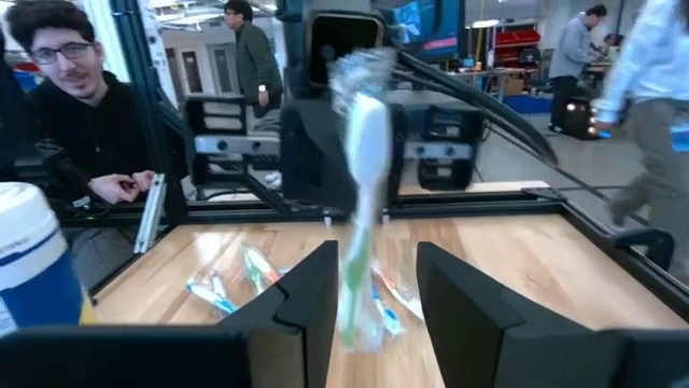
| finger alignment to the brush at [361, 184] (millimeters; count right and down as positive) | [-4, -12] |
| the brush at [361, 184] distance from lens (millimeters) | 135 |
